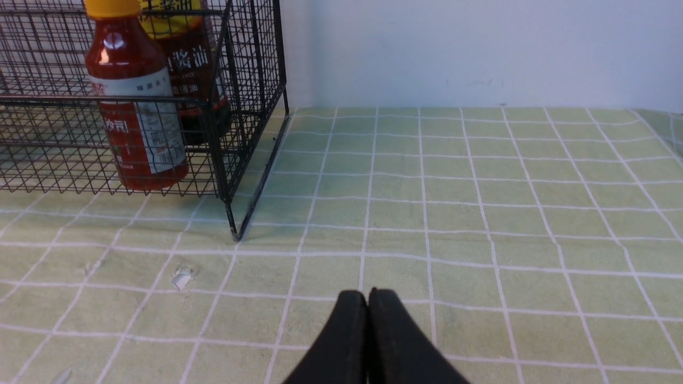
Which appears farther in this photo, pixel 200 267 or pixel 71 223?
pixel 71 223

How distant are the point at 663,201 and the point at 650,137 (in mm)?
124

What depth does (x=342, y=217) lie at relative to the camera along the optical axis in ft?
1.360

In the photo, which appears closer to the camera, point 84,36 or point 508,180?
point 508,180

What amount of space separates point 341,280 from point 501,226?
14.5 cm

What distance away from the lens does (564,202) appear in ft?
1.397

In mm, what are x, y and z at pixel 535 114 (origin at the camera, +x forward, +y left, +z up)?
(566, -214, 101)

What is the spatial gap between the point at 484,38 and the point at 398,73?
0.102 m

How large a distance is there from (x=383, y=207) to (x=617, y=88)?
1.122 ft

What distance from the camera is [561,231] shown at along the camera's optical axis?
1.290 feet

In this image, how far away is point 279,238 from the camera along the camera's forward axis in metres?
0.394

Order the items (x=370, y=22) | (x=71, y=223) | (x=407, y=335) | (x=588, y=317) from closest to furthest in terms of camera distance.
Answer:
(x=407, y=335) → (x=588, y=317) → (x=71, y=223) → (x=370, y=22)

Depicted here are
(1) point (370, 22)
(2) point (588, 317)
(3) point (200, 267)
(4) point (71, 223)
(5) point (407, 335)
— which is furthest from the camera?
(1) point (370, 22)

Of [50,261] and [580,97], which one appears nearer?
[50,261]

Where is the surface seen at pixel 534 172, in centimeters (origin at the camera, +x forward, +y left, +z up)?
(46.7, -17.6, 2.8)

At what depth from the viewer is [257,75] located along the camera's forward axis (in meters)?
0.464

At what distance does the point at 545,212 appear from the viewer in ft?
1.360

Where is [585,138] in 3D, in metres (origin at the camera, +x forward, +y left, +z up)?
(0.518, -0.249, 0.066)

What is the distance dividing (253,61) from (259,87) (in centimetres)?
2.5

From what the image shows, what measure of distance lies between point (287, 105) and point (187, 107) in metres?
0.205

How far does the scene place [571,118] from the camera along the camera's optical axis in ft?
1.826

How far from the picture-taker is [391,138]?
0.527m

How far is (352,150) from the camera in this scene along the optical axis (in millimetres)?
509
